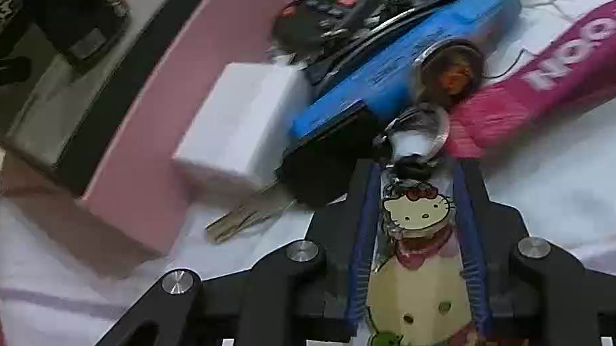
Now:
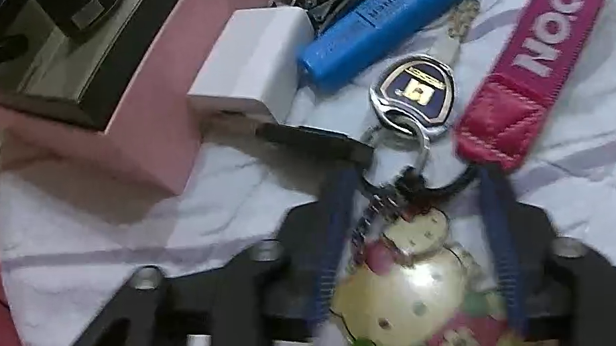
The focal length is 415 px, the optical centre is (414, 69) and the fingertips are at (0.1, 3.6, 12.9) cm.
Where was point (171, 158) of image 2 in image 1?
[157, 220]
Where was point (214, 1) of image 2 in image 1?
[211, 45]
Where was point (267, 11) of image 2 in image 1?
[261, 68]
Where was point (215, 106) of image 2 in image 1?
[201, 173]
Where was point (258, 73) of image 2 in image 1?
[246, 143]
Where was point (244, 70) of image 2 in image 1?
[232, 137]
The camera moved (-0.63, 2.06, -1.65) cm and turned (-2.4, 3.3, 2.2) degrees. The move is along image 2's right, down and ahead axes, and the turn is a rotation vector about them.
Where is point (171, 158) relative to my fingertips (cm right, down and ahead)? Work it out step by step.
Match in image 1: (157, 220)
Lens distortion: too large to triangulate
Estimated depth ~ 13.6 cm
Right of the camera ~ -9.3 cm
Down from the camera ~ 3.4 cm
Offset = (right, down, depth) - fingertips = (-9.3, 3.4, 13.6) - (0.1, 3.6, 12.9) = (-9.4, -0.2, 0.7) cm
Is that point where the fingertips would close? no
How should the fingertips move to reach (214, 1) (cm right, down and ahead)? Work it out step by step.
Match in image 1: (211, 45)
Lens distortion: too large to triangulate
Estimated depth ~ 16.4 cm
Right of the camera ~ -8.8 cm
Down from the camera ~ -3.0 cm
Offset = (right, down, depth) - fingertips = (-8.8, -3.0, 16.4) - (0.1, 3.6, 12.9) = (-8.9, -6.6, 3.5) cm
Is that point where the fingertips would close? no
